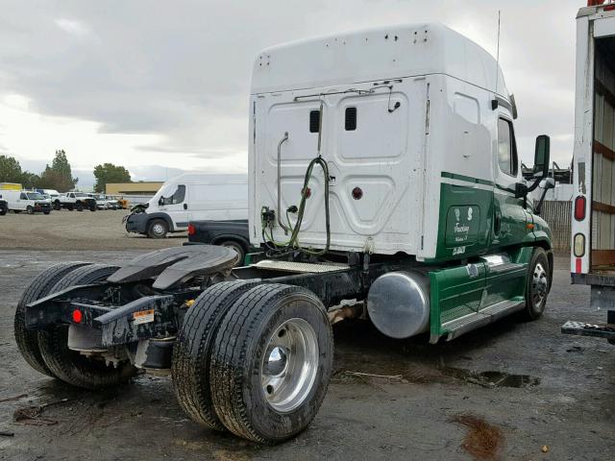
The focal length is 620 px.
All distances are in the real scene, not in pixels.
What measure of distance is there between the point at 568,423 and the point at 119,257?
1306cm

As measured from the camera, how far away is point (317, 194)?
6.56 meters

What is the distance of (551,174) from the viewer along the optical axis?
7.76 m

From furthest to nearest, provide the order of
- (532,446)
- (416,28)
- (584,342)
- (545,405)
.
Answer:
1. (584,342)
2. (416,28)
3. (545,405)
4. (532,446)

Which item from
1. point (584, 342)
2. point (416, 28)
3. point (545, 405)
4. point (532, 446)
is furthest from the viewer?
point (584, 342)

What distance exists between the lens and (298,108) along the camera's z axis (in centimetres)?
662

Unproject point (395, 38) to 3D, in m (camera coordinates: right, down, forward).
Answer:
(0.84, -1.84, 5.99)

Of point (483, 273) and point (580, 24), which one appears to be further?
point (483, 273)

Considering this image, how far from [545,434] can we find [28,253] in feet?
52.3

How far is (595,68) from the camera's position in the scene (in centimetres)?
521

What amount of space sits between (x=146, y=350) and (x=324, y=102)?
10.9ft

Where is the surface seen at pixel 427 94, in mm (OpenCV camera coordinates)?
(1125, -1278, 5859)

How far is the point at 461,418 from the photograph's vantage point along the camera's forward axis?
4555mm

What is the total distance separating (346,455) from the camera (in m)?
3.85

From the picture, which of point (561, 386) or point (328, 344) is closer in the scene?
point (328, 344)

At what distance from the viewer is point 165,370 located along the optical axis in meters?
4.17

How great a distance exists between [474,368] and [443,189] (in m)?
1.74

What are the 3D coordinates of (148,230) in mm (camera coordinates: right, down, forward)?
(-5754, -17, 22547)

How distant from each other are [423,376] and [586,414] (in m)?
1.45

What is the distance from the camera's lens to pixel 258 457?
3830mm

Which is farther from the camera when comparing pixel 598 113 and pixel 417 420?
pixel 598 113

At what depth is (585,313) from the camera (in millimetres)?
8906

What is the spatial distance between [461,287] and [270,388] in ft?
9.09
